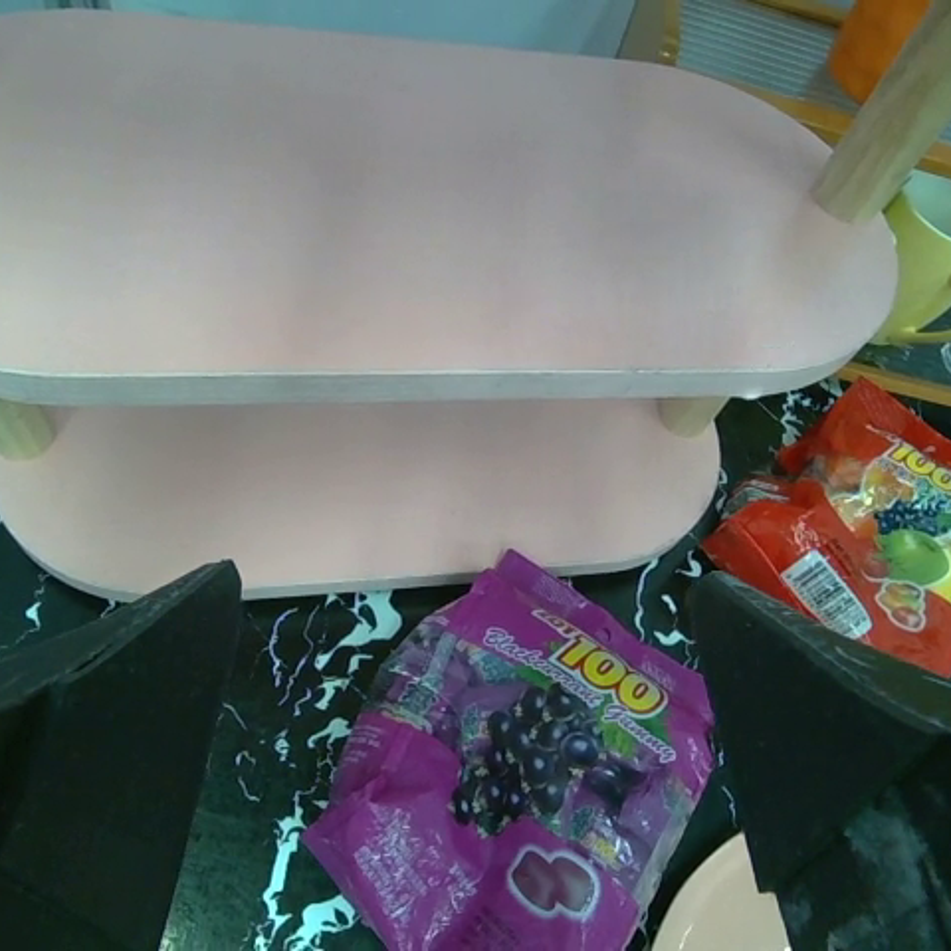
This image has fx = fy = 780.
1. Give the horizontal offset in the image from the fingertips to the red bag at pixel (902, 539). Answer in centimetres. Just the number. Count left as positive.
-23.5
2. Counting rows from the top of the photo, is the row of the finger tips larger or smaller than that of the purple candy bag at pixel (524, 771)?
smaller
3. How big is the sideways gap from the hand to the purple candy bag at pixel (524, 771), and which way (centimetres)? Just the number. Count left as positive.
-1.9
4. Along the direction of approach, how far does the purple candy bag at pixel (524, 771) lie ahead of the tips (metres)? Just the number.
0.031
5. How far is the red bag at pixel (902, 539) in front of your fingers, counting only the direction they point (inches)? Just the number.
6.8
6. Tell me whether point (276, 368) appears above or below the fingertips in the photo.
above
